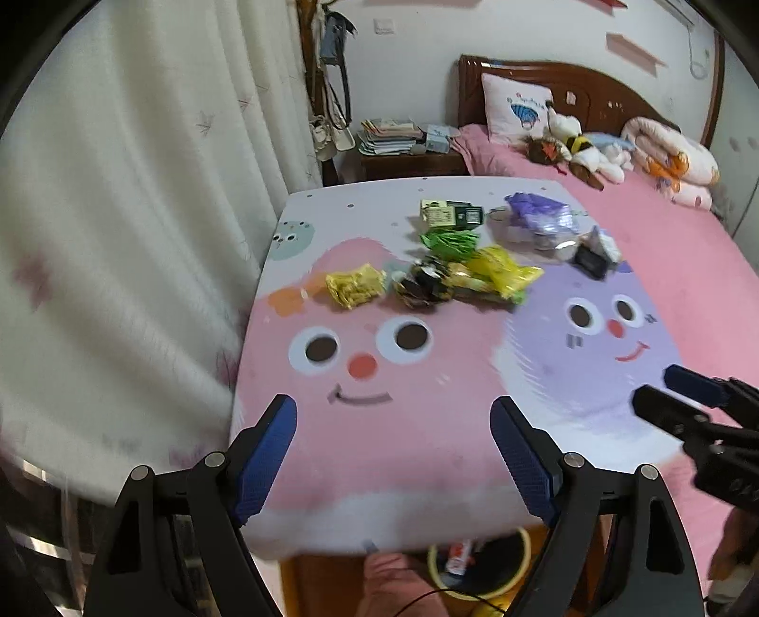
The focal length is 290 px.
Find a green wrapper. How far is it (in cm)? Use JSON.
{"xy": [448, 240], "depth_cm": 42.2}
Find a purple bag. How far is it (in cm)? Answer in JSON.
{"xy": [539, 216], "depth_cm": 41.3}
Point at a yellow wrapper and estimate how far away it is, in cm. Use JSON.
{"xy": [355, 285], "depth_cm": 39.3}
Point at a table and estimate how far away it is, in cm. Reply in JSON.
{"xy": [380, 456], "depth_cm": 29.5}
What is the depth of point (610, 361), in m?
0.326
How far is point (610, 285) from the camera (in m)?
0.398
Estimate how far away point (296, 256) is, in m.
0.478
